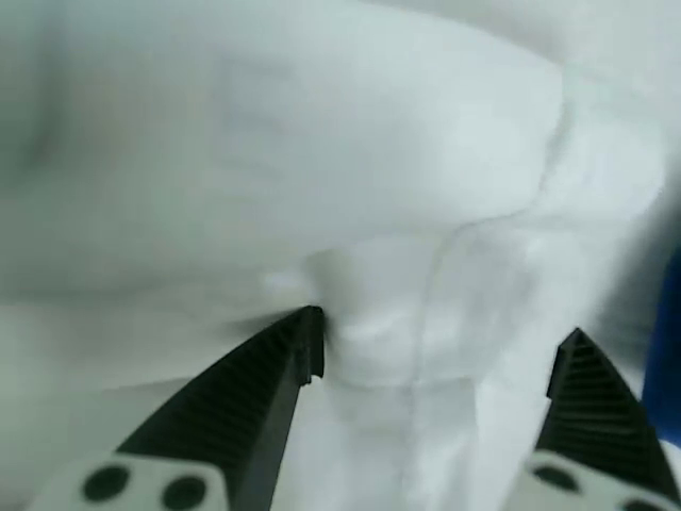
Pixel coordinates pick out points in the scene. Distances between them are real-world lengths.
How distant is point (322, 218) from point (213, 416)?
5.1cm

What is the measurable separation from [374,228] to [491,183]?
0.096 feet

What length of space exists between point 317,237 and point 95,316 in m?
0.068

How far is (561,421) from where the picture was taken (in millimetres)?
88

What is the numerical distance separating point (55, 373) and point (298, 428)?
0.075 meters

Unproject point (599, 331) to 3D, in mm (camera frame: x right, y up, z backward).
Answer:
(66, -20, -129)

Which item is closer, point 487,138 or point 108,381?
point 487,138

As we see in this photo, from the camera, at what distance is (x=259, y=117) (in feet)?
0.349

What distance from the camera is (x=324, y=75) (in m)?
0.102

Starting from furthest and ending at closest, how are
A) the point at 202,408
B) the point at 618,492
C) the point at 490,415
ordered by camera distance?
the point at 490,415, the point at 202,408, the point at 618,492

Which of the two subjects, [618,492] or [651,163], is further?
[651,163]

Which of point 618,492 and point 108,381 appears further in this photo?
point 108,381

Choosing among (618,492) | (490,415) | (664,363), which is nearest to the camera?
(618,492)

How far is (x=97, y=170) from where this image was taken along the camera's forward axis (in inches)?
4.48

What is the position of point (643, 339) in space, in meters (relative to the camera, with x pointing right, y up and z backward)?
(0.078, -0.022, -0.129)

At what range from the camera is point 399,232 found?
0.118m

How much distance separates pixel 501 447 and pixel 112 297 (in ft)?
0.405

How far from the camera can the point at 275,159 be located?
0.111 metres

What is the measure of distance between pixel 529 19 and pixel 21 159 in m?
0.117

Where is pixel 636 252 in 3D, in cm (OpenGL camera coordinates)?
(7.0, 0.1, -11.8)

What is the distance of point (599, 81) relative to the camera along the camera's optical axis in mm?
100

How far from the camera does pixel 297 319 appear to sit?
12.6cm

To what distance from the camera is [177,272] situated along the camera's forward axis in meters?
0.125
